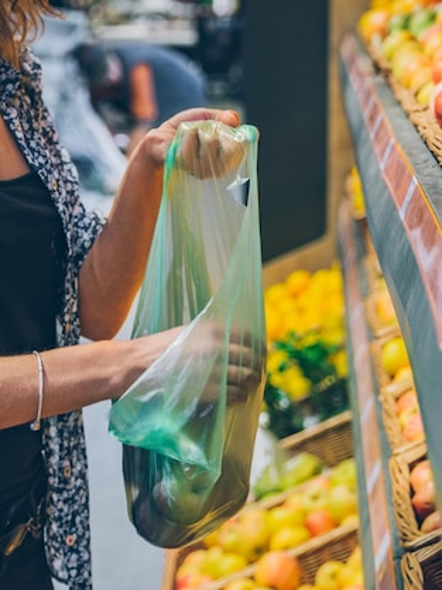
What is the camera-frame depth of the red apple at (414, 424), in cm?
169.5
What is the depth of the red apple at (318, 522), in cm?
224.0
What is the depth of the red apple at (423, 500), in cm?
147.1
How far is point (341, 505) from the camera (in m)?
2.252
